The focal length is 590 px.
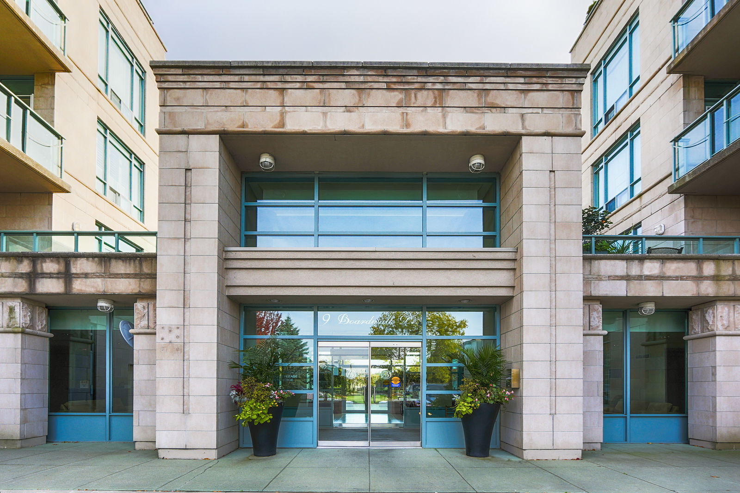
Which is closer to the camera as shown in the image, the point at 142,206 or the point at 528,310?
the point at 528,310

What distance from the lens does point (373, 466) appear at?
10.6 m

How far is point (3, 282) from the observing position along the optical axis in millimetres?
12508

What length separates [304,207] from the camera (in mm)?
13562

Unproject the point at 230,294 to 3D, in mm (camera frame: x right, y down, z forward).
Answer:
(-2898, 995, 12227)

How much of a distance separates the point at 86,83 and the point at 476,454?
14.7 metres

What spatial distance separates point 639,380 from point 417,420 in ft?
17.3

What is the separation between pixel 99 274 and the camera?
41.1 feet

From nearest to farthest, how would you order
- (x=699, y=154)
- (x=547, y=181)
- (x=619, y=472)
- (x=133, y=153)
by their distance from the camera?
(x=619, y=472) → (x=547, y=181) → (x=699, y=154) → (x=133, y=153)

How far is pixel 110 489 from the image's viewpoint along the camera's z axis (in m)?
8.70

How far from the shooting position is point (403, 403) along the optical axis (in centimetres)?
1311

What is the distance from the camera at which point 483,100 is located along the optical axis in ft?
39.4

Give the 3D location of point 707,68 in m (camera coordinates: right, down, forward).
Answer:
(8.51, -4.50, 14.84)

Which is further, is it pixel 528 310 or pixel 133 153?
pixel 133 153

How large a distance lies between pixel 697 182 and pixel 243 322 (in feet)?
36.7

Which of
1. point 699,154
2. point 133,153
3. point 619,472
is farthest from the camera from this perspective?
point 133,153

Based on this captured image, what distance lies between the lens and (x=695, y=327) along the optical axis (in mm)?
13367

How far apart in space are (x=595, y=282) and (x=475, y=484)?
539 cm

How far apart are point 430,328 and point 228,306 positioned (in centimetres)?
453

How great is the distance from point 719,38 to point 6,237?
16.8 m

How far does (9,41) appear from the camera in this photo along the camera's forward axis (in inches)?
553

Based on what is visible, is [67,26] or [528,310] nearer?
[528,310]

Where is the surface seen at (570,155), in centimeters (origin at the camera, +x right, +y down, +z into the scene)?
(408, -186, 1198)
